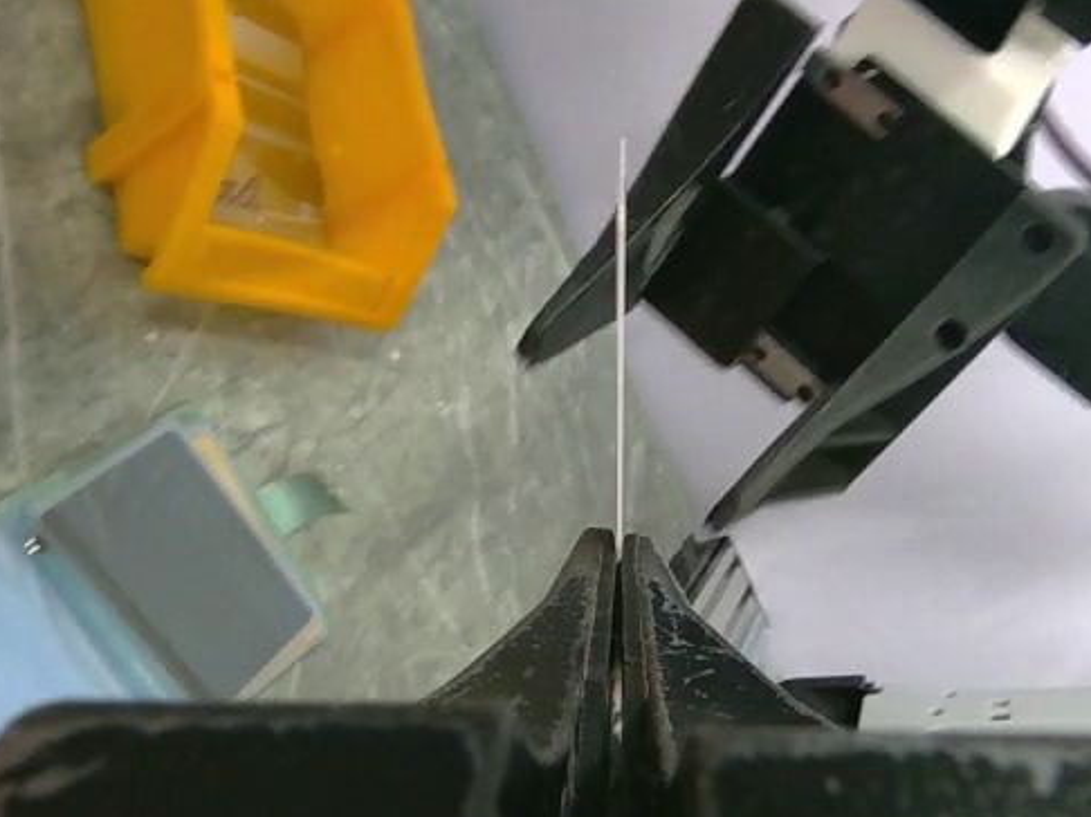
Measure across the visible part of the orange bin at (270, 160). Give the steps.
Physical size ≈ 13.7 cm
Opposite edges: (95, 139), (425, 87)
Size in the image = √((425 - 95)² + (139 - 87)²) = 334 px
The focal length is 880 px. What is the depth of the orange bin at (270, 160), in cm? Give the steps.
Distance from the camera = focal length × physical size / size in the image = 880 × 13.7 / 334 = 36.1 cm
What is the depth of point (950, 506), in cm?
68.5
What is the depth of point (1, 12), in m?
0.312
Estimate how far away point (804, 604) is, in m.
0.761
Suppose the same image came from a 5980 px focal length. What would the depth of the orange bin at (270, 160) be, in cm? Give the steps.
Distance from the camera = focal length × physical size / size in the image = 5980 × 13.7 / 334 = 245.3 cm
